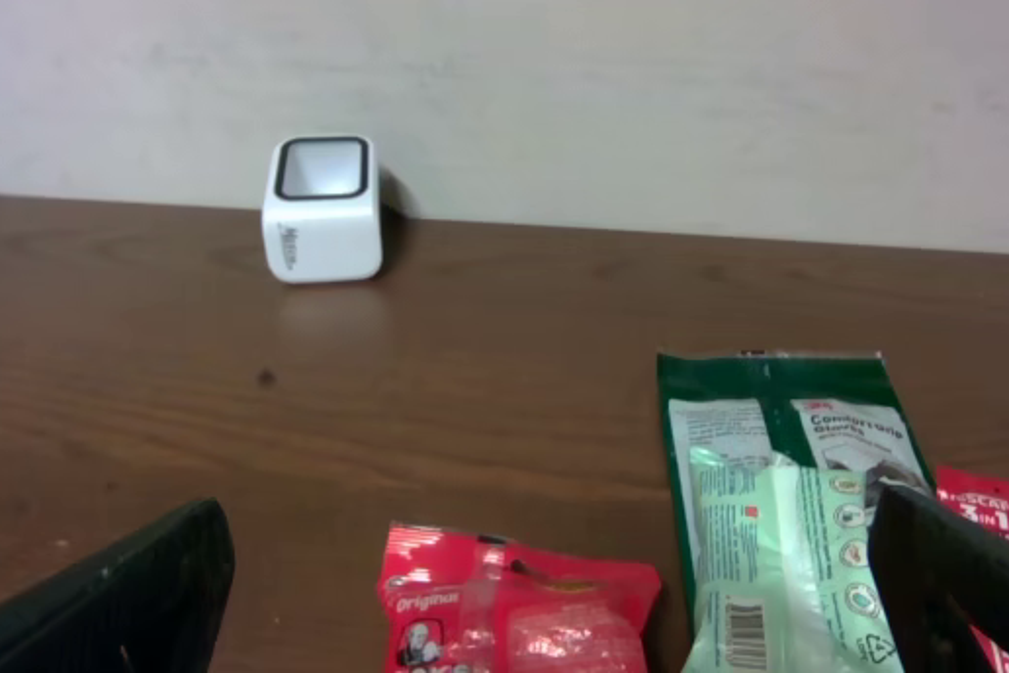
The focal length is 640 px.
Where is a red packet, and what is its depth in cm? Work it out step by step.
Pixel: (515, 605)
Edges: (380, 598), (658, 598)
Size in the image = 658 - 380 = 278 px
Actual size ~ 10.6 cm
Distance from the camera = focal length * actual size / size in the image = 640 * 10.6 / 278 = 24.4 cm
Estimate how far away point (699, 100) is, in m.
0.540
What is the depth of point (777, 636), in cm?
22.7
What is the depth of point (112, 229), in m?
0.593
